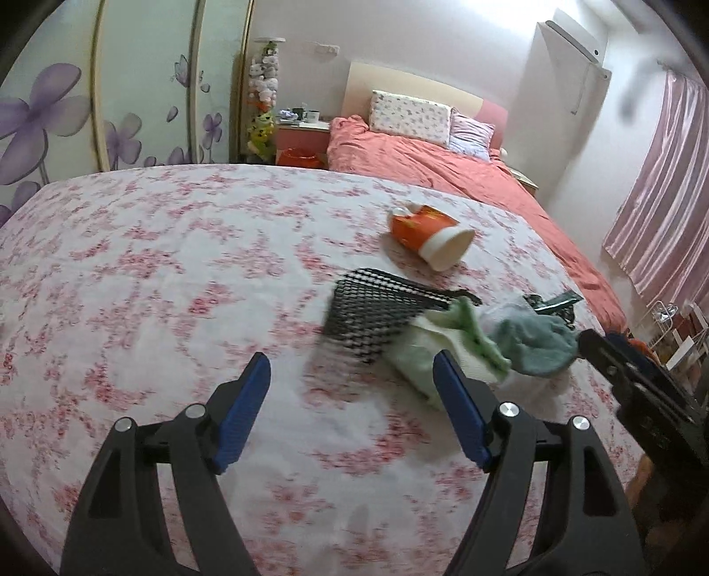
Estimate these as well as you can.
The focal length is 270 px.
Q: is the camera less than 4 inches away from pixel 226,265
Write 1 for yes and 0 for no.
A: 0
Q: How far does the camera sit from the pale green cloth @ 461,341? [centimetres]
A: Depth: 16.6 centimetres.
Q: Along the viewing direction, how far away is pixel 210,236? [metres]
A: 0.253 metres or so.
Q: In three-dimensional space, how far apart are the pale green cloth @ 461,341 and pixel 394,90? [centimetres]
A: About 221.7 centimetres.
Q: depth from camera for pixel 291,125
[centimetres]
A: 166.8 centimetres, roughly.
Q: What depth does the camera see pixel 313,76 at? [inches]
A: Close to 64.5 inches.
